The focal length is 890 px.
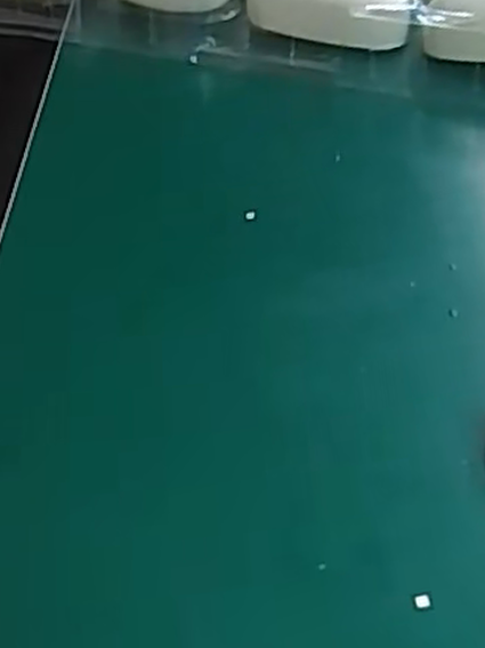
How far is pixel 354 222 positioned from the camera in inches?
11.98

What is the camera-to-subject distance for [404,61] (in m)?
0.365

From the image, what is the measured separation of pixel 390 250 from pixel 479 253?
28 mm

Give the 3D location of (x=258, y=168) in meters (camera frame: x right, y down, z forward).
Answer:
(0.006, -0.057, 0.326)

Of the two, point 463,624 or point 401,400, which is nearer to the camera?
point 463,624

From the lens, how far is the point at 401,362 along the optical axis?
268 millimetres

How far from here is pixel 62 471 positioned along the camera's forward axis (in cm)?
25.7

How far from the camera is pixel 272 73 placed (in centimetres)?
35.9

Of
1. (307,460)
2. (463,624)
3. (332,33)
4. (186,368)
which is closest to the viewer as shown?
(463,624)

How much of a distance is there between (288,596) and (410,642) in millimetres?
29

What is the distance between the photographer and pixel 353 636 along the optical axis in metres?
0.218

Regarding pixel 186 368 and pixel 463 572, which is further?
pixel 186 368

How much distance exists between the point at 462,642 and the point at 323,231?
13.3 cm

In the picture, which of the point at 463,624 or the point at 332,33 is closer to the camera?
the point at 463,624

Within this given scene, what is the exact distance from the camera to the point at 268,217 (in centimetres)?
30.7

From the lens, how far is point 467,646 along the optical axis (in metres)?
0.216

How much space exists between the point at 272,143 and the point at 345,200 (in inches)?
1.67

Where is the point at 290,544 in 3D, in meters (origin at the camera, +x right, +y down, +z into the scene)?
(0.012, 0.053, 0.234)

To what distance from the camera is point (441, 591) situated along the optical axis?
0.735 ft

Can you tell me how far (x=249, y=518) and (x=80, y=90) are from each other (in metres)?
0.198

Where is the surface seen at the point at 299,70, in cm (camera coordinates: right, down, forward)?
(2.4, -10.4, 35.8)

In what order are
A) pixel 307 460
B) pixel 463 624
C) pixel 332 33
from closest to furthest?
pixel 463 624 → pixel 307 460 → pixel 332 33

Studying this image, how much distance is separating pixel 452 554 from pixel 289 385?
0.207 ft
